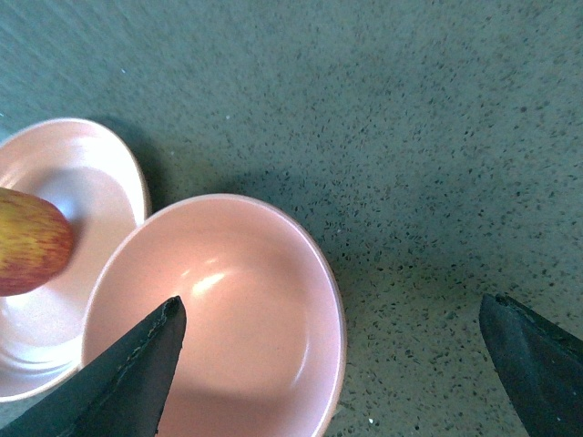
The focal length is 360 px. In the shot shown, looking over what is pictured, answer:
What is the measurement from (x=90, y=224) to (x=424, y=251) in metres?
0.220

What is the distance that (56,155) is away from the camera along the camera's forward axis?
0.271 m

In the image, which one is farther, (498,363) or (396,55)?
(396,55)

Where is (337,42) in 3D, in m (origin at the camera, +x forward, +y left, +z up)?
(0.227, -0.029, 0.114)

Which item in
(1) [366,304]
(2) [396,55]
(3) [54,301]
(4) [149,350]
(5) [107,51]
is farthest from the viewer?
(5) [107,51]

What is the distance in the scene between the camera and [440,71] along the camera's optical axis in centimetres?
20.4

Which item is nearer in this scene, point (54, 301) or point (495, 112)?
point (495, 112)

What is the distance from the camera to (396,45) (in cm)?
21.4

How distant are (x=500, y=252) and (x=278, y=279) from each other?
0.112m

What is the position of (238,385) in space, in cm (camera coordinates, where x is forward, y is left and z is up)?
(19.7, 2.9, -8.9)

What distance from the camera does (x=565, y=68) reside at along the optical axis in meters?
0.185

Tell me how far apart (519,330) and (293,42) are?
21.5cm

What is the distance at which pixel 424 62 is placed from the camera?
20.7cm

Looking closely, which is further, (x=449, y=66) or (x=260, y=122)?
(x=260, y=122)

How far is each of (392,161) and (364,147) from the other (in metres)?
0.018

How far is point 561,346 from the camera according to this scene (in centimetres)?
7.5

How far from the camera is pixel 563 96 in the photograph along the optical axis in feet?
0.600

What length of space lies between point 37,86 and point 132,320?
24.9cm

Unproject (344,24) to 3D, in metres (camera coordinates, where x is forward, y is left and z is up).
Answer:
(0.228, -0.033, 0.126)

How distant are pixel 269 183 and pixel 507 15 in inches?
6.41

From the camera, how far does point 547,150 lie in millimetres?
180

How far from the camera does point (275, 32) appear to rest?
24.2cm

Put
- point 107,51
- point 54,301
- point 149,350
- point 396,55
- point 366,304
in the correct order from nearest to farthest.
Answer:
point 149,350 → point 366,304 → point 396,55 → point 54,301 → point 107,51
